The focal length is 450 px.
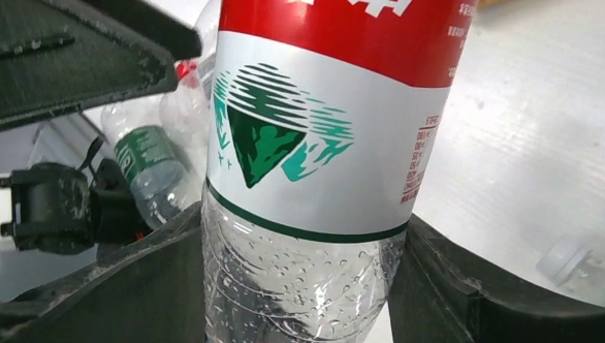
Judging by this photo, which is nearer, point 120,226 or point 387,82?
point 387,82

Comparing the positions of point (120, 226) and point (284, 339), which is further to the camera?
point (120, 226)

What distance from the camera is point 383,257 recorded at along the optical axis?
0.369 feet

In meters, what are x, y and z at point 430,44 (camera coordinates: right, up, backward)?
(0.026, 0.026, -0.089)

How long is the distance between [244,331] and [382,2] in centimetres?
8.6

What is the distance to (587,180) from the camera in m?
0.307

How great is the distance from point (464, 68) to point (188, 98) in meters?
0.264

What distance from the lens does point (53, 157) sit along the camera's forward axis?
687 mm

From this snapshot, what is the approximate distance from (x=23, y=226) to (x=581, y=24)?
50.6cm

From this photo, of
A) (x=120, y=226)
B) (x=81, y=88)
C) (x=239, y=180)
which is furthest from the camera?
(x=120, y=226)

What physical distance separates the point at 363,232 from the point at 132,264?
0.051 metres

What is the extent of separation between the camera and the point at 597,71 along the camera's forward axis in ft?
1.019

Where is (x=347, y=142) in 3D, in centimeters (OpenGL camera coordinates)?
(0.9, 0.6, -9.3)

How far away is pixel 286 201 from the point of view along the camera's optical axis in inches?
3.90

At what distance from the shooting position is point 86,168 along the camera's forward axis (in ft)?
2.049

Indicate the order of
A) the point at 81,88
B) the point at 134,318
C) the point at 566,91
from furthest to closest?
the point at 566,91 > the point at 81,88 > the point at 134,318

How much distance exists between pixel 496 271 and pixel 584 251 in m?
0.224

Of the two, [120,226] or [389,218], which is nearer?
[389,218]

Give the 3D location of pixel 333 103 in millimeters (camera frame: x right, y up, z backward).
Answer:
(6, 14, -90)

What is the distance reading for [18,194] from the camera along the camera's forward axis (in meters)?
0.434

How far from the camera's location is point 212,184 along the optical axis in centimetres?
11.0

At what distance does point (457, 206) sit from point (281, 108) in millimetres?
293

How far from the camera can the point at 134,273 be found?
86mm
